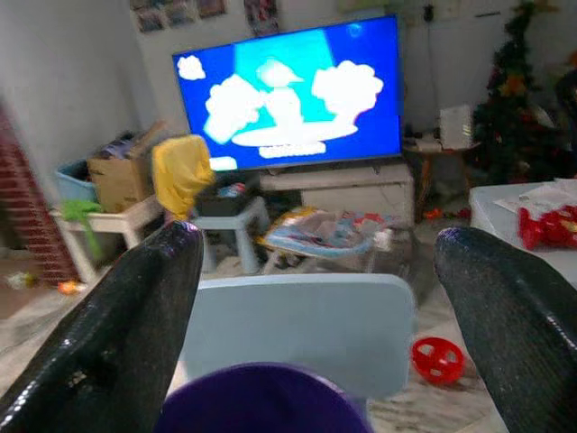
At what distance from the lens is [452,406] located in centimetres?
97.3

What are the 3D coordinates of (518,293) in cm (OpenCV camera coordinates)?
(4.3, 1.5, 6.8)

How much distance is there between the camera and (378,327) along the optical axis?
51.0cm

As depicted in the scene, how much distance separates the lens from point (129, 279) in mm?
68

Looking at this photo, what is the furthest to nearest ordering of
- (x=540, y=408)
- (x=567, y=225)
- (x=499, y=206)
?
(x=499, y=206), (x=567, y=225), (x=540, y=408)

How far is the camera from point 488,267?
7.7 cm

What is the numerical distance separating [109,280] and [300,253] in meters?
1.080

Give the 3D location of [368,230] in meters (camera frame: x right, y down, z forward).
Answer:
(0.341, 0.070, 1.536)

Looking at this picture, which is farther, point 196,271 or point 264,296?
point 264,296

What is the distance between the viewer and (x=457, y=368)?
1.027 m

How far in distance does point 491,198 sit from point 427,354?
0.495 m

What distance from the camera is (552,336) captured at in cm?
6.0

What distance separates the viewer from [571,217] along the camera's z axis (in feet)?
2.575

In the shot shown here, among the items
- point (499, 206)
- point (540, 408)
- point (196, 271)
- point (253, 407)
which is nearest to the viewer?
point (540, 408)

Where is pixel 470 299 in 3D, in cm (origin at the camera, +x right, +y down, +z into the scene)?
(4.3, 2.0, 8.5)

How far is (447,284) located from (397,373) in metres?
0.482

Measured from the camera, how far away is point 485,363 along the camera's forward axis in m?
0.080

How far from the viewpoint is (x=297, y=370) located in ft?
1.388

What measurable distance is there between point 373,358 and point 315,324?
95 millimetres

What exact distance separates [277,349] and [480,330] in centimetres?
50.1

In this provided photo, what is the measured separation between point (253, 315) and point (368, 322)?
16.4cm

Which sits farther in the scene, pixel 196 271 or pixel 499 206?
pixel 499 206

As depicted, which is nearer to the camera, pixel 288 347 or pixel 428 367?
pixel 288 347
